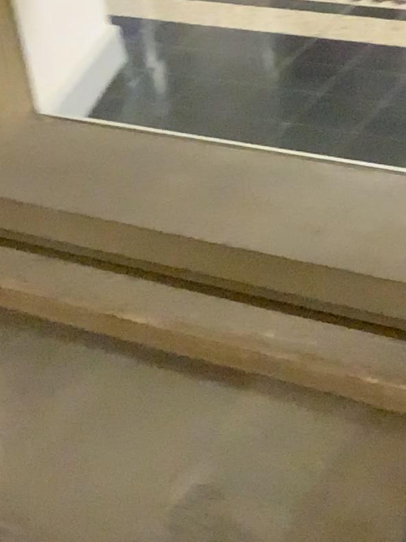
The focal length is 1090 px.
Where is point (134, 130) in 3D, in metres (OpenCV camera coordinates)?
(-0.18, -0.36, 2.79)

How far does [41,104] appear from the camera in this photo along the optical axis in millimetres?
2936

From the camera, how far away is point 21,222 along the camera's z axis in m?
2.62

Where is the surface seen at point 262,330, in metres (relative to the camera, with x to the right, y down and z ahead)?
(0.12, 0.11, 2.13)

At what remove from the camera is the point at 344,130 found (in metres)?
2.88

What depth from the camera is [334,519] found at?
5.85 feet

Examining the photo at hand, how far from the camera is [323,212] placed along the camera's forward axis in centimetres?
234

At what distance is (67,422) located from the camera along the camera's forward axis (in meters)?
2.07

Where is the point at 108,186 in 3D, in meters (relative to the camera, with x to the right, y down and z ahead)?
(-0.22, -0.20, 2.59)

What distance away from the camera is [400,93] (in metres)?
3.05

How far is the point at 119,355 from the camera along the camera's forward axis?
7.33 feet

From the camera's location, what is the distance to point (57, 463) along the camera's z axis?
6.51 feet
